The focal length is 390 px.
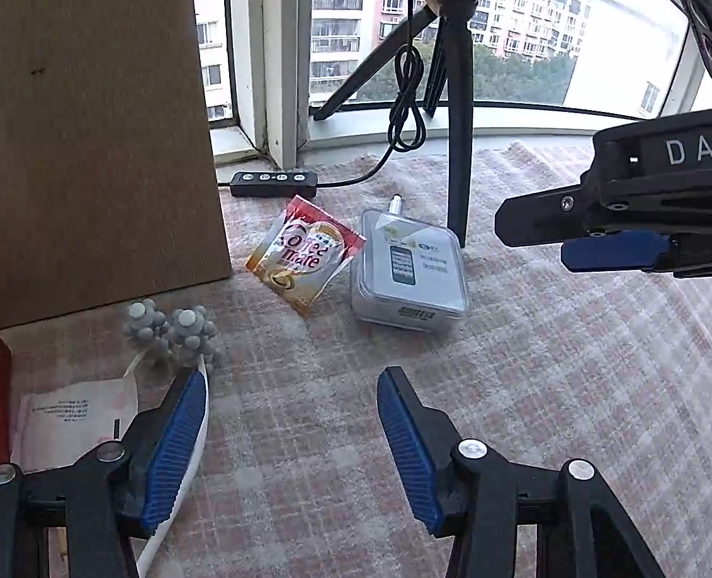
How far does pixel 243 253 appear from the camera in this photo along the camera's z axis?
10.08 inches

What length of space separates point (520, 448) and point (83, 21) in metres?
0.315

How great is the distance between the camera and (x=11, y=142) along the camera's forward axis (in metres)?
0.127

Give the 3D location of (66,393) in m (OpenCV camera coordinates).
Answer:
(-0.148, 0.058, 0.154)

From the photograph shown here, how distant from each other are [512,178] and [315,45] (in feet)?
0.760

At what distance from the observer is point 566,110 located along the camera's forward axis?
492 mm

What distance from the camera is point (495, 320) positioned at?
0.247 meters

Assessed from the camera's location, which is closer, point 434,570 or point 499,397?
point 434,570

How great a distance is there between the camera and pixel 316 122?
0.345 metres

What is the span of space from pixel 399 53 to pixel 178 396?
0.255m

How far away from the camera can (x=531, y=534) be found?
0.159m

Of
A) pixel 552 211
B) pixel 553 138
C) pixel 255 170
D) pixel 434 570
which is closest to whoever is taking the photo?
pixel 552 211

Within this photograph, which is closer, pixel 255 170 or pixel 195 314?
pixel 195 314

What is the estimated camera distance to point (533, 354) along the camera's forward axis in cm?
23.3

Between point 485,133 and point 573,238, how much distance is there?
349mm

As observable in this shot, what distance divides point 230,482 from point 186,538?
0.120 ft

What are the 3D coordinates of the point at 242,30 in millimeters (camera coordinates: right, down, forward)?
(-81, -201, 241)

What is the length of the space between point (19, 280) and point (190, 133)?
0.471ft

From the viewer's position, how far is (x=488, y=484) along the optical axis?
0.067 metres

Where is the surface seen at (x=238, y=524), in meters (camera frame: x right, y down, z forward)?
(-0.049, 0.110, 0.149)

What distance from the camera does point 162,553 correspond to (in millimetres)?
131

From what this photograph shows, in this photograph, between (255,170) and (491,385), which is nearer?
(491,385)

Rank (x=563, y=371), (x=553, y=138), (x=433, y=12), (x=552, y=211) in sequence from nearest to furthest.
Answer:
1. (x=552, y=211)
2. (x=433, y=12)
3. (x=563, y=371)
4. (x=553, y=138)
